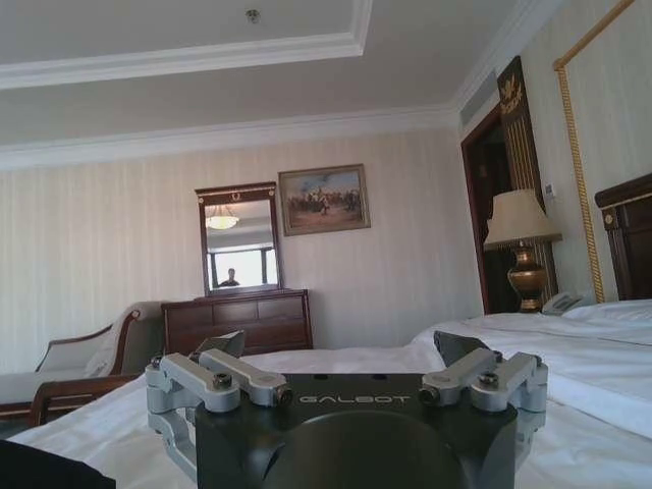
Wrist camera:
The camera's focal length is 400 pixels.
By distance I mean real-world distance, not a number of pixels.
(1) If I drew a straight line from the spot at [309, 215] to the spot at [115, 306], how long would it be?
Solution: 1.94 m.
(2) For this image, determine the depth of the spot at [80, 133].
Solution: 3.58 m.
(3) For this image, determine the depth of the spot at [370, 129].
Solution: 3.80 m.
